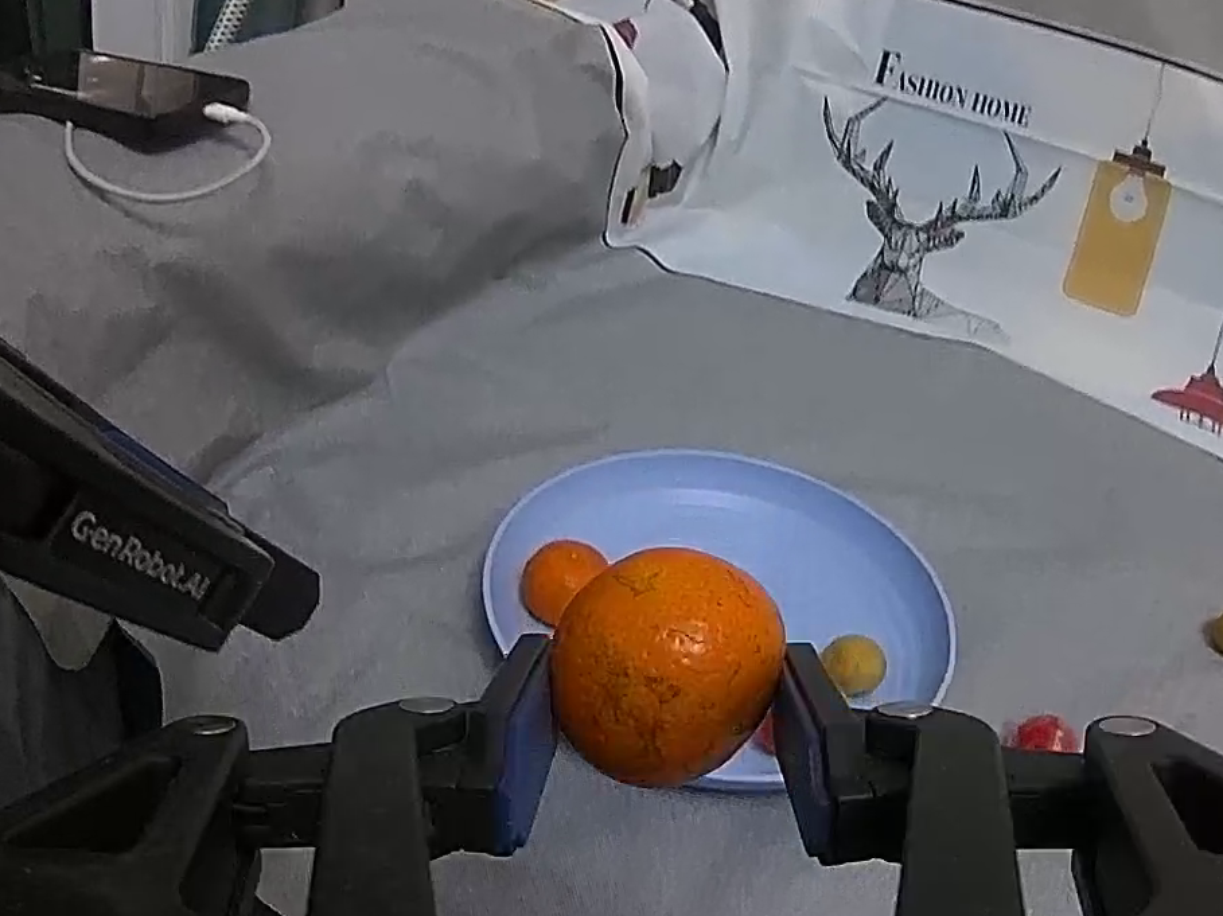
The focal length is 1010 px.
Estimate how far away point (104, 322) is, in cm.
36.6
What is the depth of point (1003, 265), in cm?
74.2
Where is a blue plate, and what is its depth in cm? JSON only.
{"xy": [840, 573], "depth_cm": 46.4}
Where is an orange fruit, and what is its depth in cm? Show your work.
Pixel: (668, 658)
Edge pixels: (578, 750), (751, 577)
Span in the image = √((751 - 578)² + (750 - 577)²) = 245 px
Real span ≈ 3.3 cm
Distance = focal length × real span / span in the image = 1010 × 3.3 / 245 = 13.6 cm
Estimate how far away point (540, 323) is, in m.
0.65
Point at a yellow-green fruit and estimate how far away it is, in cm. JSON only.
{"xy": [863, 658], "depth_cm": 40.2}
